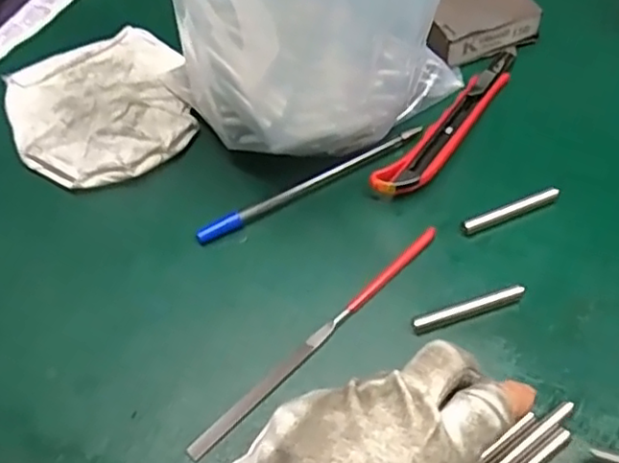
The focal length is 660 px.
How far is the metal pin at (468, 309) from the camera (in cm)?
32.4
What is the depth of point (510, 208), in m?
0.357
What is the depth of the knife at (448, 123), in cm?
39.3
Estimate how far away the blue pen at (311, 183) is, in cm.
36.7
